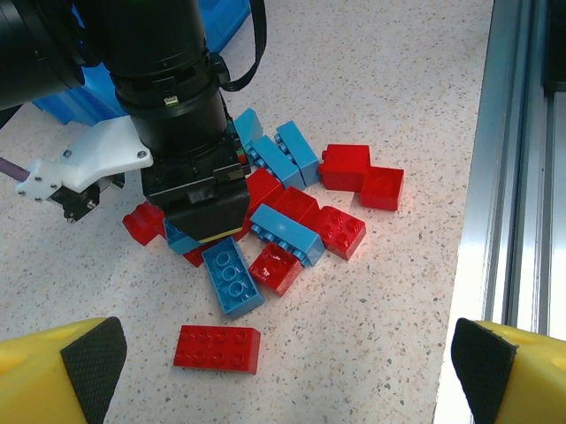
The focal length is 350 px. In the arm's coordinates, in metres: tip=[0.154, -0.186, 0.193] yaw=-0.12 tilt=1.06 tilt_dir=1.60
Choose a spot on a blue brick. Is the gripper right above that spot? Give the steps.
Blue brick: pixel (236, 291)
Where the gripper would land: (353, 395)
Error right in the picture ~ -0.088 m
Error up in the picture ~ 0.078 m
Picture right, in the arm's axes = (cos(yaw), sin(yaw)) = (cos(-0.12), sin(-0.12)) = (0.993, -0.120)
Picture up, in the arm's axes = (-sin(yaw), cos(yaw)) = (0.120, 0.993)
Move = error right * picture right + error up * picture up = -0.088 * (0.993, -0.120) + 0.078 * (0.120, 0.993) = (-0.078, 0.088) m
New position = tip + move = (0.154, -0.186) + (-0.078, 0.088) = (0.076, -0.098) m
Distance to move = sqrt((-0.078)**2 + 0.088**2) = 0.118 m
Lined up (within 0.02 m)? 0.118 >= 0.02, so no
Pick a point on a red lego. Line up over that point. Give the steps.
Red lego: pixel (205, 348)
Where the gripper would land: (353, 395)
Error right in the picture ~ -0.110 m
Error up in the picture ~ 0.032 m
Picture right, in the arm's axes = (cos(yaw), sin(yaw)) = (cos(-0.12), sin(-0.12)) = (0.993, -0.120)
Picture up, in the arm's axes = (-sin(yaw), cos(yaw)) = (0.120, 0.993)
Move = error right * picture right + error up * picture up = -0.110 * (0.993, -0.120) + 0.032 * (0.120, 0.993) = (-0.105, 0.045) m
New position = tip + move = (0.154, -0.186) + (-0.105, 0.045) = (0.049, -0.141) m
Distance to move = sqrt((-0.105)**2 + 0.045**2) = 0.114 m
Already lined up (within 0.02 m)? 0.114 >= 0.02, so no
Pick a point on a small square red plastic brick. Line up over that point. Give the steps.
Small square red plastic brick: pixel (382, 189)
Where the gripper would land: (353, 395)
Error right in the picture ~ 0.042 m
Error up in the picture ~ 0.155 m
Picture right, in the arm's axes = (cos(yaw), sin(yaw)) = (cos(-0.12), sin(-0.12)) = (0.993, -0.120)
Picture up, in the arm's axes = (-sin(yaw), cos(yaw)) = (0.120, 0.993)
Move = error right * picture right + error up * picture up = 0.042 * (0.993, -0.120) + 0.155 * (0.120, 0.993) = (0.060, 0.149) m
New position = tip + move = (0.154, -0.186) + (0.060, 0.149) = (0.214, -0.037) m
Distance to move = sqrt(0.060**2 + 0.149**2) = 0.161 m
Already lined up (within 0.02 m)? 0.161 >= 0.02, so no
